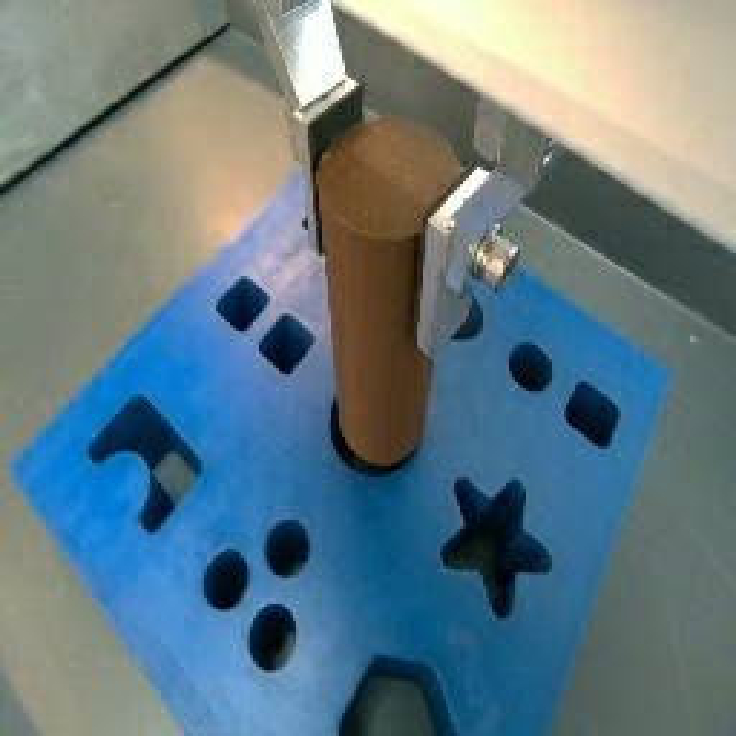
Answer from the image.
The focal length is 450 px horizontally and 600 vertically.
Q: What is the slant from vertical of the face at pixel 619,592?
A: 90 degrees
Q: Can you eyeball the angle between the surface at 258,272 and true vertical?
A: 88 degrees
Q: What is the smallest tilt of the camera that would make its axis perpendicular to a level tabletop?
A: 34 degrees
